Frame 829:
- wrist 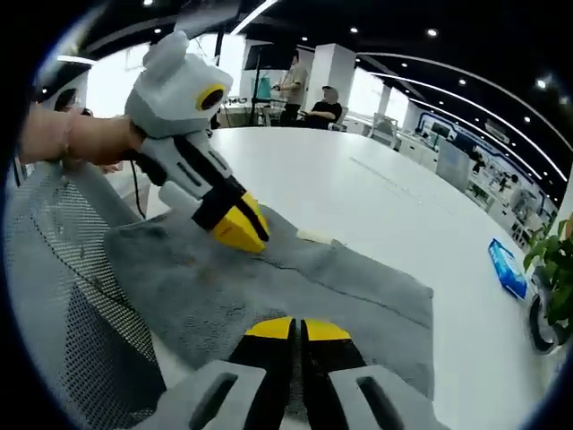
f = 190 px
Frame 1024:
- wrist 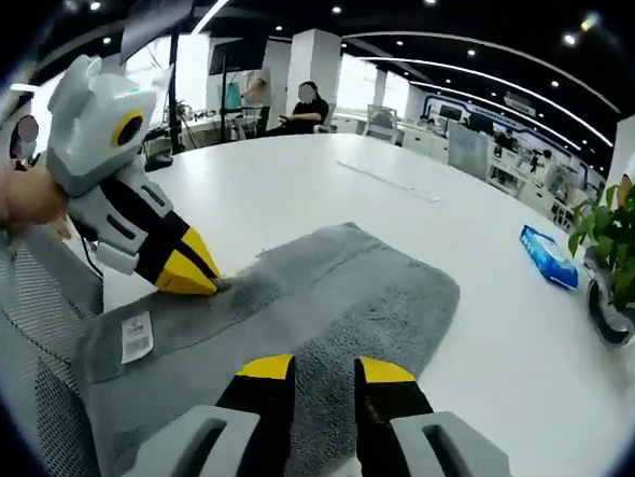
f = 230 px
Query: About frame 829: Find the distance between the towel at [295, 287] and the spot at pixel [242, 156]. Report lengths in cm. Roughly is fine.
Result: 37 centimeters
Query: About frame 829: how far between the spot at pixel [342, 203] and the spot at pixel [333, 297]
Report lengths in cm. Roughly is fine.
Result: 19 centimeters
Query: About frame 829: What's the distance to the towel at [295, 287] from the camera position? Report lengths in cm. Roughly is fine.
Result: 17 centimeters
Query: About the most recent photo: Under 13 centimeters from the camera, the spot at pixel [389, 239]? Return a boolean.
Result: false
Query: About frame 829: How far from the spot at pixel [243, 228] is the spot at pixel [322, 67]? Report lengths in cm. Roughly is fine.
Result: 394 centimeters
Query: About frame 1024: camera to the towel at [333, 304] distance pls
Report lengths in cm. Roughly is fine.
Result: 18 centimeters
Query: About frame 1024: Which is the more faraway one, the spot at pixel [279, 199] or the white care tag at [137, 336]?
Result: the spot at pixel [279, 199]
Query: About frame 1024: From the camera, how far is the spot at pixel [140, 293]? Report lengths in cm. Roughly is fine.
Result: 17 centimeters
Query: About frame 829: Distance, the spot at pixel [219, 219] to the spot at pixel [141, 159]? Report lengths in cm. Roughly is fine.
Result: 8 centimeters
